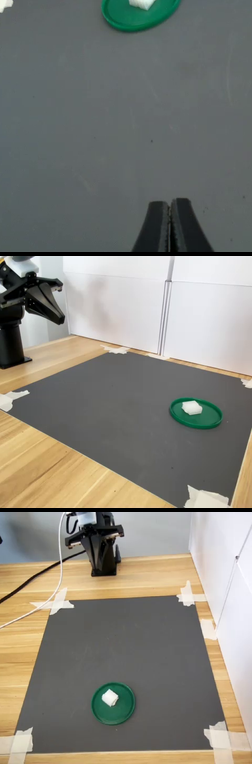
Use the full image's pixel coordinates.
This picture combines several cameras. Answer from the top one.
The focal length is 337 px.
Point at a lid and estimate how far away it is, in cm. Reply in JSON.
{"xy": [121, 20], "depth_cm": 36.1}
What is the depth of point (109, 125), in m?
0.301
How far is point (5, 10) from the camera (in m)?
0.430
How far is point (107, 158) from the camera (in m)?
0.284
